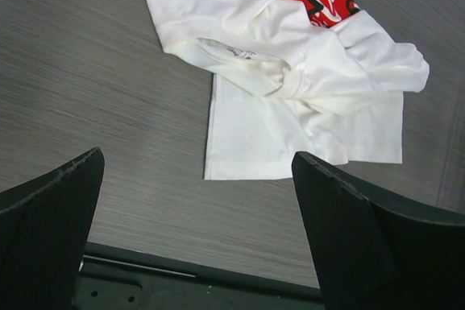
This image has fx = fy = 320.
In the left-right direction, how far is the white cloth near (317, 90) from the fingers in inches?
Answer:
right 5.7
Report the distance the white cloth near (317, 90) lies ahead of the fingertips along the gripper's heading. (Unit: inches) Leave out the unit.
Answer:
8.0
